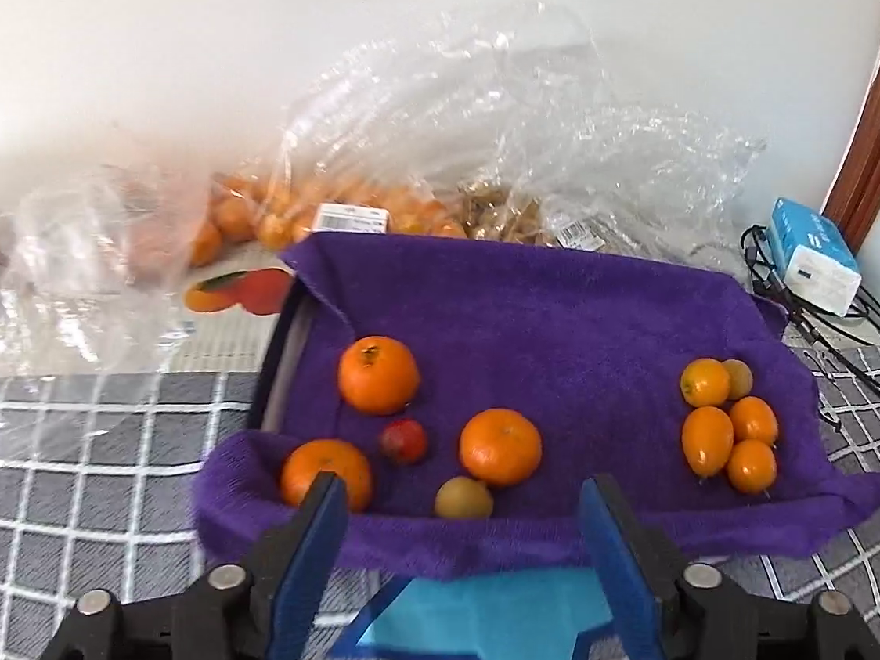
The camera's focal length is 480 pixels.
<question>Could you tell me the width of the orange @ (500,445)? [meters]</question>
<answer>0.040</answer>
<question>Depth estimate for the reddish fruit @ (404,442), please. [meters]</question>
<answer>0.227</answer>
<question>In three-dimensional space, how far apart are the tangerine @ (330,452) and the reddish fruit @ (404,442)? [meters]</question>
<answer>0.038</answer>
